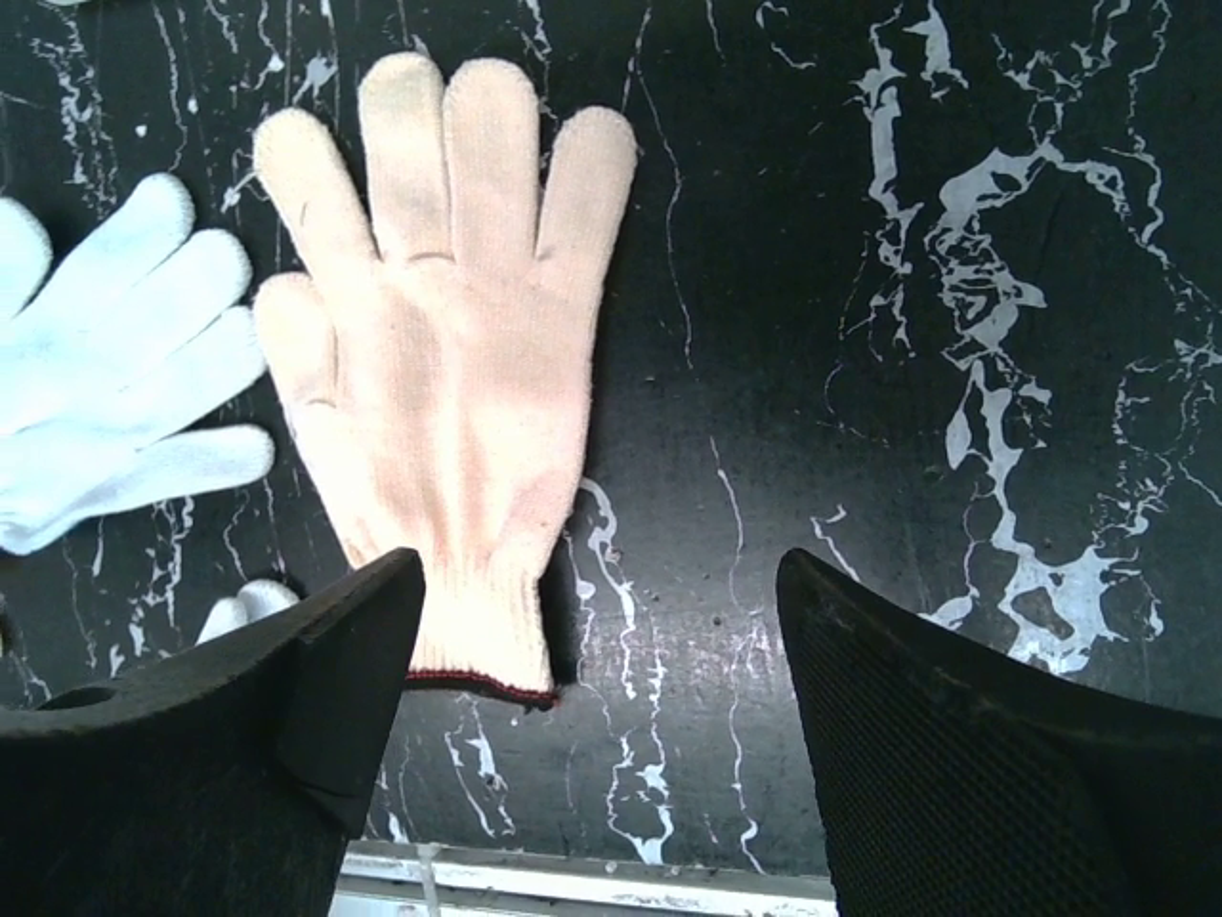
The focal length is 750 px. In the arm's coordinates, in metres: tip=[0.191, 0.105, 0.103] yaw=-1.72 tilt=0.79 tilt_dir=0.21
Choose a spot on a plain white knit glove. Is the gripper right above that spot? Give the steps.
Plain white knit glove: pixel (134, 342)
Where the gripper would land: (702, 491)
Gap right in the image ~ -0.226 m
Gap up in the image ~ 0.048 m
Image right, in the arm's axes = (cos(yaw), sin(yaw)) = (cos(-1.72), sin(-1.72)) = (-0.149, -0.989)
Image up, in the arm's axes = (-sin(yaw), cos(yaw)) = (0.989, -0.149)
Move = gap right * image right + gap up * image up = -0.226 * (-0.149, -0.989) + 0.048 * (0.989, -0.149) = (0.081, 0.216) m
Target = tip + move = (0.191, 0.105) + (0.081, 0.216) = (0.272, 0.321) m
Distance to move = sqrt(0.081**2 + 0.216**2) = 0.231 m
Lined up (within 0.02 m)? 0.231 >= 0.02, so no
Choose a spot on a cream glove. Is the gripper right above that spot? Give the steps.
Cream glove: pixel (430, 344)
Where the gripper would land: (702, 491)
Gap right in the image ~ -0.092 m
Gap up in the image ~ 0.046 m
Image right, in the arm's axes = (cos(yaw), sin(yaw)) = (cos(-1.72), sin(-1.72)) = (-0.149, -0.989)
Image up, in the arm's axes = (-sin(yaw), cos(yaw)) = (0.989, -0.149)
Move = gap right * image right + gap up * image up = -0.092 * (-0.149, -0.989) + 0.046 * (0.989, -0.149) = (0.059, 0.084) m
Target = tip + move = (0.191, 0.105) + (0.059, 0.084) = (0.250, 0.189) m
Distance to move = sqrt(0.059**2 + 0.084**2) = 0.103 m
Lined up (within 0.02 m)? 0.103 >= 0.02, so no
